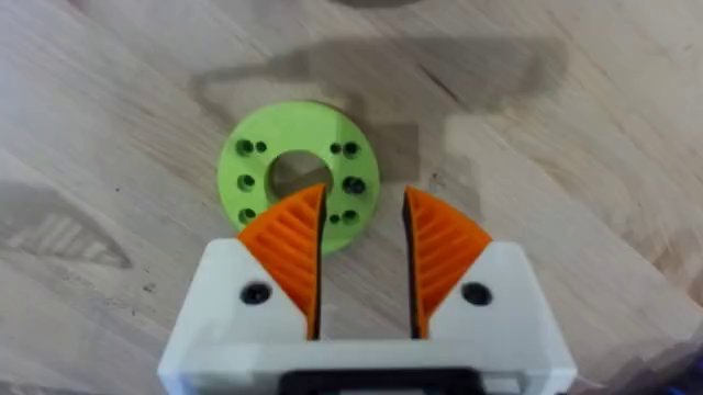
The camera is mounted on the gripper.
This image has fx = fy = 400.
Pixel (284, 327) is 14.5 centimeters above the tabletop.
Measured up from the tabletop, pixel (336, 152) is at 1.6 centimeters.
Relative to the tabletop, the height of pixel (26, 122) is 0.0 centimeters.
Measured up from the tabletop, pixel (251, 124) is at 2.0 centimeters.
